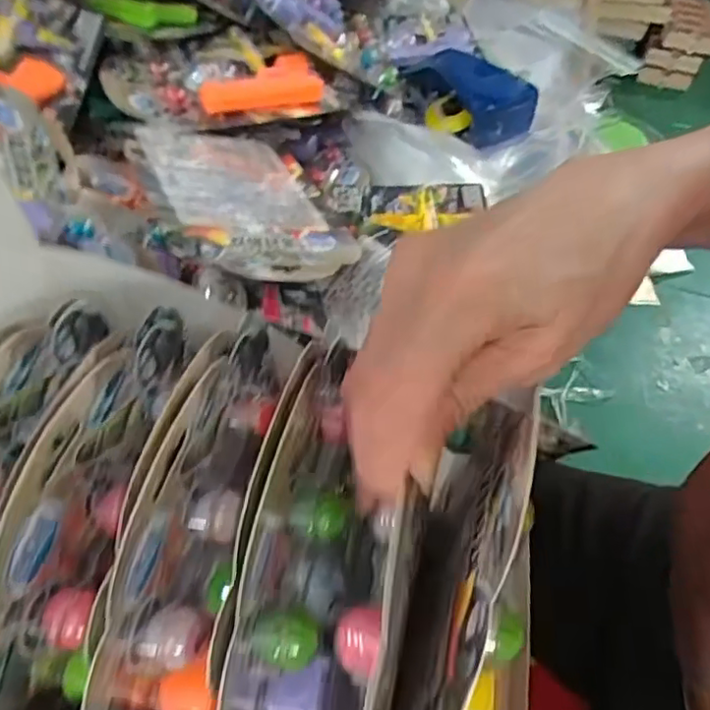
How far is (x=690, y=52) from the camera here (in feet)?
6.760

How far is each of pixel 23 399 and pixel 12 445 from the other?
0.017m

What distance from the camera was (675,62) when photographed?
2.042 metres

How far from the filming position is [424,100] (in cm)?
69.9

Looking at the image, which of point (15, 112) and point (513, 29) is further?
point (513, 29)

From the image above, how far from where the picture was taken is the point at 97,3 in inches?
20.23

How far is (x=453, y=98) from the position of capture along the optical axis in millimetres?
655

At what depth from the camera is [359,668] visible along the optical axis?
172 mm

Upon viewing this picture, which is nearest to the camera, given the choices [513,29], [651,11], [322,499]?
[322,499]

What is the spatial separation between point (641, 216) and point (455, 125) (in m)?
0.516

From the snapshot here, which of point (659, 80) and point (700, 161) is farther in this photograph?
point (659, 80)

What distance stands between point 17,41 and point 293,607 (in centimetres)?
48.3

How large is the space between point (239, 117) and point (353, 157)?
0.410 feet

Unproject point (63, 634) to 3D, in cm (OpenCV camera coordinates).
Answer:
(-8.9, 8.6, 18.3)

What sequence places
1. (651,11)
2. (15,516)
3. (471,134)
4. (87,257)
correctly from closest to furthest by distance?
(15,516)
(87,257)
(471,134)
(651,11)

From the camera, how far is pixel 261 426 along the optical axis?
0.226 meters

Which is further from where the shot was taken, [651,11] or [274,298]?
[651,11]

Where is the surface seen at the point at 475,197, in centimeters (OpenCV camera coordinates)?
(11.2, -14.7, 55.6)

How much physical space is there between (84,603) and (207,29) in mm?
545

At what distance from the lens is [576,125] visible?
0.674 metres

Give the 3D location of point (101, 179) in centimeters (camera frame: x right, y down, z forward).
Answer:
(-18.8, -13.0, 44.3)

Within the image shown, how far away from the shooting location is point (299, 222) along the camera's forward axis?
0.442m

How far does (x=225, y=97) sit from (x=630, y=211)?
403mm
